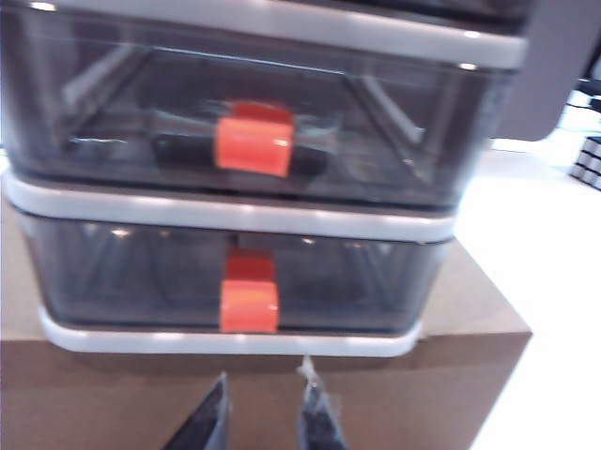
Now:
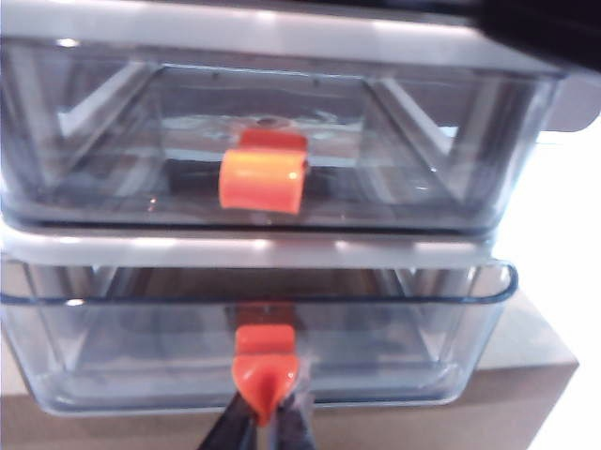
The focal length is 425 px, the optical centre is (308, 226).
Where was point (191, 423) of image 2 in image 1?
[184, 375]
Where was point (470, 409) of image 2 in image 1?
[436, 371]
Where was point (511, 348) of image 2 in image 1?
[475, 317]
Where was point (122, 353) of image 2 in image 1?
[126, 304]
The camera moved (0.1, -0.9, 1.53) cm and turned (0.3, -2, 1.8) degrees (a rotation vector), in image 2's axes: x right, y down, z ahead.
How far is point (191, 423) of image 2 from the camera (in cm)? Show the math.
In image 1: (184, 375)
Lens distortion: small
Without the rotation = (184, 375) rotated by (-0.3, 2, -1.8) degrees = (204, 380)
Shift in y = 380 - 423 = -43 px
Pixels from centre = 380 - 226 = 154 px
Depth = (focal length × move down - pixels from centre × move ahead) / shift = (425 × (-0.9) - 154 × 1.53) / (-43) = (-382.5 - 235.62) / (-43) = -618.12 / (-43) = 14.4 cm
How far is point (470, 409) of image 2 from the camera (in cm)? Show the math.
In image 1: (436, 371)
Lens distortion: small
Without the rotation = (436, 371) rotated by (-0.3, 2, -1.8) degrees = (457, 371)
Shift in y = 371 - 409 = -38 px
Pixels from centre = 371 - 226 = 145 px
Depth = (focal length × move down - pixels from centre × move ahead) / shift = (425 × (-0.9) - 145 × 1.53) / (-38) = (-382.5 - 221.85) / (-38) = -604.35 / (-38) = 15.9 cm
